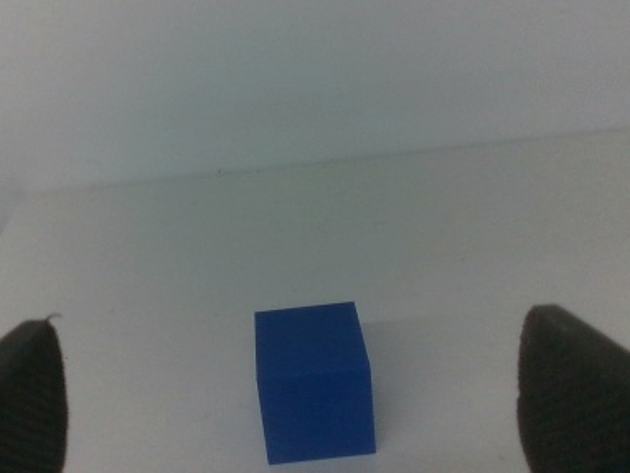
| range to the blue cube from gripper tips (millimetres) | 211 |
